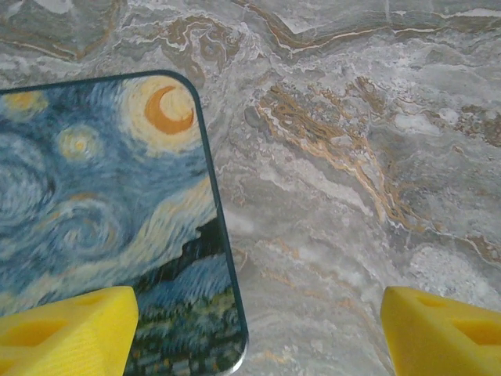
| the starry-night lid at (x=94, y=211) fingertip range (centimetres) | 7.1 |
